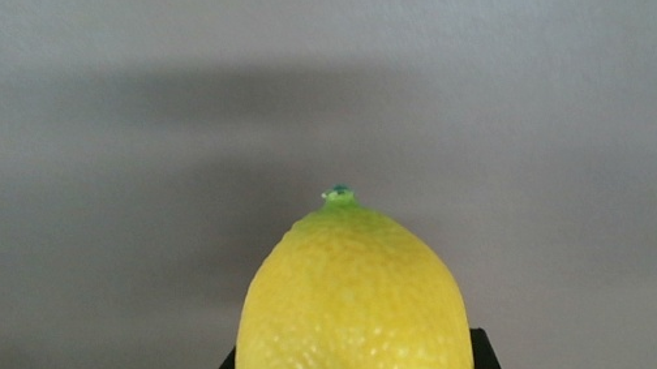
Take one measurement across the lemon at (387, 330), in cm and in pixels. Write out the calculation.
Physical span ≈ 5.7 cm
Edge pixels: (239, 330), (468, 330)
Span in the image = 468 − 239 = 229 px
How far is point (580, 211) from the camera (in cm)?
29.6
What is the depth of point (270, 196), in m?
0.287
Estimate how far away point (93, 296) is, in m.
0.297
